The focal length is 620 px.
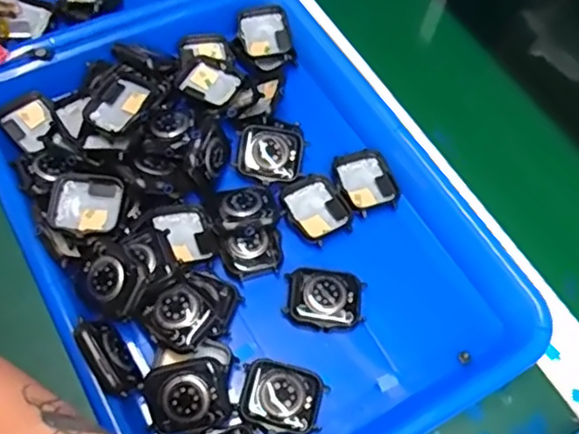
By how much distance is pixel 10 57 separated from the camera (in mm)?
419

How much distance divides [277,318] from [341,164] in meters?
0.119

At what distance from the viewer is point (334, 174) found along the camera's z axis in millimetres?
414

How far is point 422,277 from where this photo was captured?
0.388m

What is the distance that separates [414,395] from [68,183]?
0.783 ft

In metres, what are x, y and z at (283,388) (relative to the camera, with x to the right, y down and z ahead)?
(-0.003, 0.094, 0.334)

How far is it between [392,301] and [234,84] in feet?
0.606

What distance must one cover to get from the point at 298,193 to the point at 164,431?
169mm

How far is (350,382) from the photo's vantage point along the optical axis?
353mm

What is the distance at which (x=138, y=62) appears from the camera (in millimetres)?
401

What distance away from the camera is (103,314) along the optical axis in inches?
13.44

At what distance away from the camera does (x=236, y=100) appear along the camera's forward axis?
1.377 feet

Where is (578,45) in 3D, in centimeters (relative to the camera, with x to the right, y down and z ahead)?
(36.0, -21.3, 78.7)

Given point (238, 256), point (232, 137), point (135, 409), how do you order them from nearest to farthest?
point (135, 409)
point (238, 256)
point (232, 137)

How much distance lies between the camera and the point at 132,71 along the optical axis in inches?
16.04

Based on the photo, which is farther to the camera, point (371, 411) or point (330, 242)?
point (330, 242)

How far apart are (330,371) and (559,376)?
0.450 feet

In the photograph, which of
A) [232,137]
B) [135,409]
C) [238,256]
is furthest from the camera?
[232,137]

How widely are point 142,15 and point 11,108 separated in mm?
112

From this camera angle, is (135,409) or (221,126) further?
(221,126)

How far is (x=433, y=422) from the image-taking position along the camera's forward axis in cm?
32.4

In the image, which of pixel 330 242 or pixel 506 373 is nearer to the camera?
pixel 506 373

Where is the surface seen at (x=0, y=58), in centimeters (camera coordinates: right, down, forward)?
(-19.4, -10.7, 41.4)
